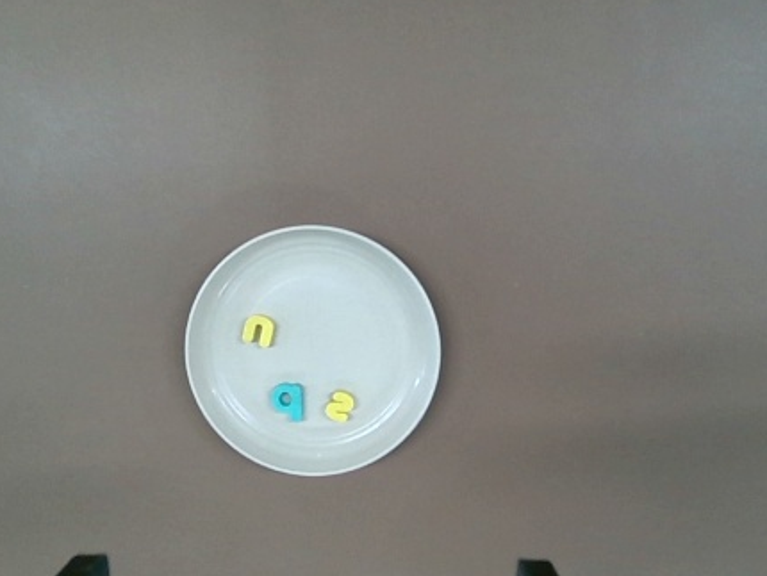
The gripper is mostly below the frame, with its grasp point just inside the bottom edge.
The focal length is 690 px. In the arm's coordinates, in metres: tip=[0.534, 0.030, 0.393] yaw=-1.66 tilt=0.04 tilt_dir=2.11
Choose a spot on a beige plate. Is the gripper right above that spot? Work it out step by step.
Beige plate: pixel (379, 295)
Going straight down, the gripper lands at: (363, 329)
Offset right in the picture ~ 0.013 m
Offset up in the picture ~ 0.027 m
Picture right, in the arm's axes = (cos(yaw), sin(yaw)) = (cos(-1.66), sin(-1.66)) = (-0.089, -0.996)
Picture up, in the arm's axes = (-sin(yaw), cos(yaw)) = (0.996, -0.089)
Move = offset right * picture right + offset up * picture up = 0.013 * (-0.089, -0.996) + 0.027 * (0.996, -0.089) = (0.026, -0.015) m
New position = tip + move = (0.534, 0.030) + (0.026, -0.015) = (0.560, 0.015) m
Length of the move = sqrt(0.026**2 + (-0.015)**2) = 0.030 m
Lined up (within 0.02 m)? 0.030 >= 0.02, so no
